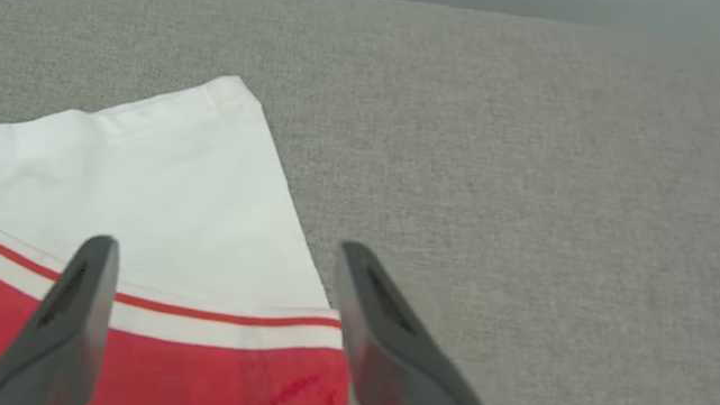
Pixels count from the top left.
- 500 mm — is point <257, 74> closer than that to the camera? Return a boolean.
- true
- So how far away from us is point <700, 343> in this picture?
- approx. 263 mm
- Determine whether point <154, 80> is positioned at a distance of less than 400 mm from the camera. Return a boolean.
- true
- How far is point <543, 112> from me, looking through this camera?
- approx. 295 mm
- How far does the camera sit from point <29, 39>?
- approx. 241 mm
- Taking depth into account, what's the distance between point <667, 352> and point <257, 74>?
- approx. 215 mm
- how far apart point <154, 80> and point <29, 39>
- approx. 66 mm
